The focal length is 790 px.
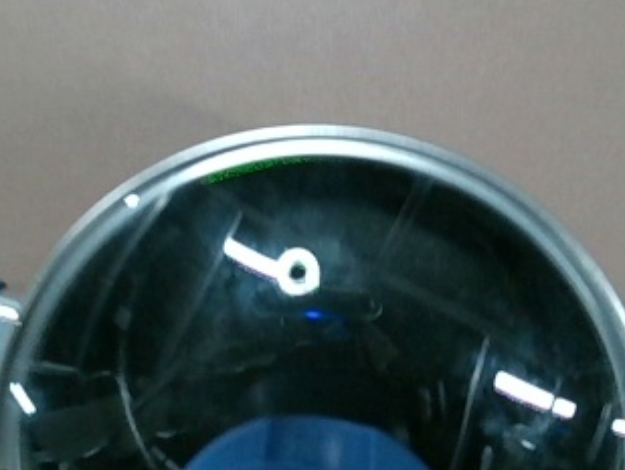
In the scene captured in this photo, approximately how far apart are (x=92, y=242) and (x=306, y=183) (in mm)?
55

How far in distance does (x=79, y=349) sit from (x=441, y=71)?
153 mm

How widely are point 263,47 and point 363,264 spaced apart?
109 mm

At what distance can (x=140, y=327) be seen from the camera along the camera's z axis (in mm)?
204

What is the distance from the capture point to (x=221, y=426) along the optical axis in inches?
7.87

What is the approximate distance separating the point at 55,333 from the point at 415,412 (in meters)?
0.094

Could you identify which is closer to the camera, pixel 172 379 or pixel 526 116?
pixel 172 379

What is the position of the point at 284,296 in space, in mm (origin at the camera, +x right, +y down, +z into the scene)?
(-7, 15, 200)

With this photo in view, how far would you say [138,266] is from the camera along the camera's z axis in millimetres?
199

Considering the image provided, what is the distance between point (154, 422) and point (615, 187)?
0.579 feet

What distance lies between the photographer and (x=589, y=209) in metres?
0.279

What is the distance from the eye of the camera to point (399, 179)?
19.1 cm

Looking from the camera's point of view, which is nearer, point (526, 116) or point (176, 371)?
point (176, 371)

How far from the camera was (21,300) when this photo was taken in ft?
0.651

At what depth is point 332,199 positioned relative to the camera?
0.195m

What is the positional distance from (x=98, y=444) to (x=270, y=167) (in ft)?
0.288

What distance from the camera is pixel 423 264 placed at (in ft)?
0.650

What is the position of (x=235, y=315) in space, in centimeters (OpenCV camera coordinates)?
(-2.0, 2.0, 20.2)

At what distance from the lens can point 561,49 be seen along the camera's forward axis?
27.1 centimetres

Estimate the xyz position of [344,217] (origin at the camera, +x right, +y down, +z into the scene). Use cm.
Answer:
(0.8, -0.4, 19.6)

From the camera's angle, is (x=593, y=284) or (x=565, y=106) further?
(x=565, y=106)
